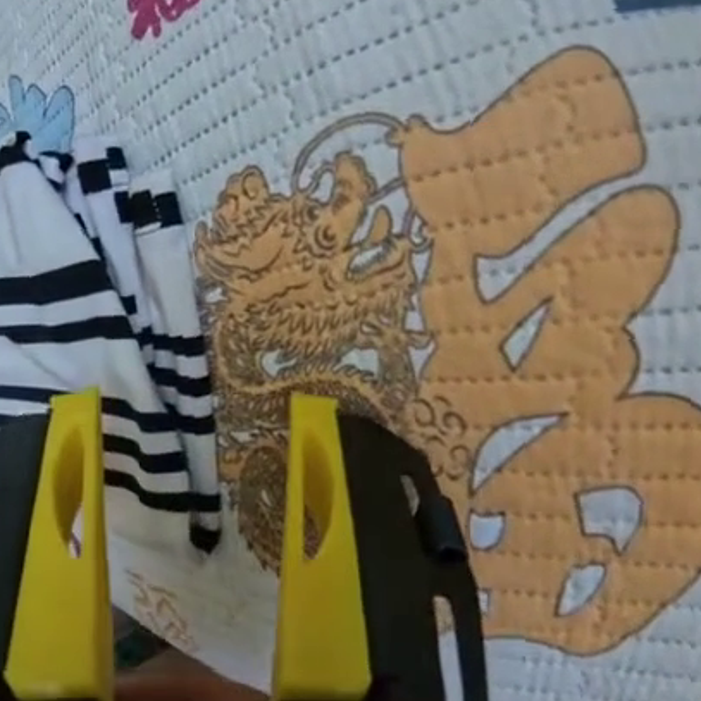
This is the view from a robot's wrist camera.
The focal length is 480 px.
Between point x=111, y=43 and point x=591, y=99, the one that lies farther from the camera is point x=111, y=43.
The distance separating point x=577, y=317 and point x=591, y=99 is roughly 4.7 cm.
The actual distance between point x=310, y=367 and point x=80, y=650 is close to 10.2 cm.
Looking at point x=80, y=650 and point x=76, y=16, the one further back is point x=76, y=16.
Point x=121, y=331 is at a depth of 16.5 cm.
